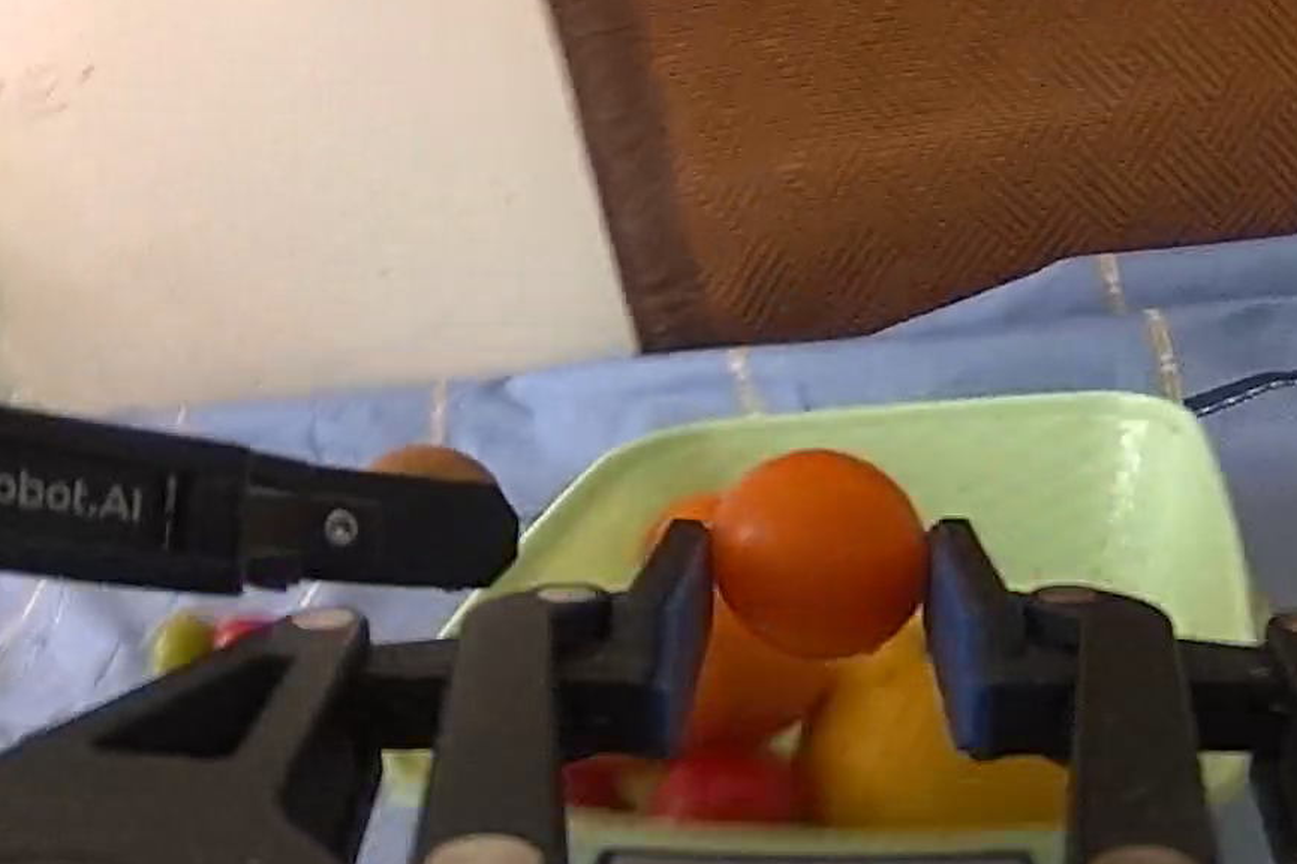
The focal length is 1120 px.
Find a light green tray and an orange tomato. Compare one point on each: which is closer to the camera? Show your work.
Light green tray: at (1100, 487), depth ~ 29.5 cm
Orange tomato: at (816, 541), depth ~ 13.0 cm
Depths: 13.0 < 29.5
Answer: orange tomato
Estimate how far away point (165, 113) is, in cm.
49.1
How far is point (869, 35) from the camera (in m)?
0.42
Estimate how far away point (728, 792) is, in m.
0.18
